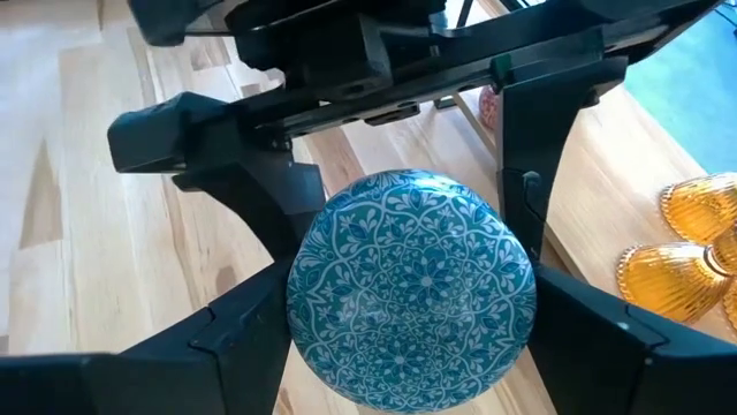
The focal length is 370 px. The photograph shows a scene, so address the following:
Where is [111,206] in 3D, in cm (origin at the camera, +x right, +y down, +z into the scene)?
(-22.6, -0.2, 31.7)

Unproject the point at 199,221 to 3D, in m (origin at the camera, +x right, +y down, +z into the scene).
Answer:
(-0.152, 0.011, 0.323)

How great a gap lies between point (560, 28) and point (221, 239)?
0.30 metres

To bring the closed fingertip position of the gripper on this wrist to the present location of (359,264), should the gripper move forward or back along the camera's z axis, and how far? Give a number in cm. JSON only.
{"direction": "back", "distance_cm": 2.5}

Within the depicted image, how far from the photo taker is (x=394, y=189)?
0.265ft

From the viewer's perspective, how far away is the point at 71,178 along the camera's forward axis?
1.062 feet

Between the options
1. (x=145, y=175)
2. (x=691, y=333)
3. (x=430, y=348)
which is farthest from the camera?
(x=145, y=175)

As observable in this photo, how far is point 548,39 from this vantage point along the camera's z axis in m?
0.09

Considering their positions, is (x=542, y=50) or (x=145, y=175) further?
(x=145, y=175)

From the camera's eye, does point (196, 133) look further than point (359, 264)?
Yes

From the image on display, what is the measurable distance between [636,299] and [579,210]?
0.09 meters

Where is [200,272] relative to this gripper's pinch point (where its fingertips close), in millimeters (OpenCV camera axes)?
(-152, 33, 193)

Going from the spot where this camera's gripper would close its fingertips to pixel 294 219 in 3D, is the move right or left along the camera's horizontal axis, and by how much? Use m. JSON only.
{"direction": "left", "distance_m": 0.037}

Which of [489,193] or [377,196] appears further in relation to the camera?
[489,193]

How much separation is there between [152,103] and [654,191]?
0.50m

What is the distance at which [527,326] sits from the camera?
0.09 metres

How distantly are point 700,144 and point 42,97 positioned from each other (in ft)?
7.16

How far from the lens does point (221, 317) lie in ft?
0.22

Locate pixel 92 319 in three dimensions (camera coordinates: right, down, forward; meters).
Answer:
(-0.209, 0.082, 0.274)

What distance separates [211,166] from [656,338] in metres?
0.11

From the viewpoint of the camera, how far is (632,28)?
3.40 inches

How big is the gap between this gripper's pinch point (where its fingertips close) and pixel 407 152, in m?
0.29

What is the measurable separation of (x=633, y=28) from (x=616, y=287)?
0.904 ft

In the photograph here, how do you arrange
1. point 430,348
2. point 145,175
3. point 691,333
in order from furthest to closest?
point 145,175 → point 430,348 → point 691,333

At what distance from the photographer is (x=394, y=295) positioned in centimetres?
8.5

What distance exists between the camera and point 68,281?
28.4 centimetres

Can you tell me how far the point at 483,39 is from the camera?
98mm
